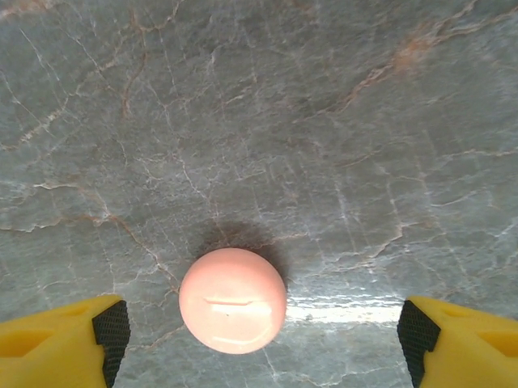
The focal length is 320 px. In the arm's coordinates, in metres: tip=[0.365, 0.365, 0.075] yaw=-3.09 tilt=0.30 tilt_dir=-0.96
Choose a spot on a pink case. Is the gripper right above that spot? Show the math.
Pink case: pixel (232, 301)
Where the gripper would land: (282, 242)
Offset right in the picture ≈ -0.019 m
Offset up in the picture ≈ -0.019 m
Picture right, in the arm's axes = (cos(yaw), sin(yaw)) = (cos(-3.09), sin(-3.09)) = (-0.999, -0.052)
Picture up, in the arm's axes = (-sin(yaw), cos(yaw)) = (0.052, -0.999)
Move = offset right × picture right + offset up × picture up = -0.019 × (-0.999, -0.052) + (-0.019) × (0.052, -0.999) = (0.018, 0.020) m
Target = tip + move = (0.365, 0.365) + (0.018, 0.020) = (0.383, 0.385) m
Distance to move = √(0.018² + 0.020²) = 0.027 m
Lined up (within 0.02 m)? 0.027 ≥ 0.02, so no
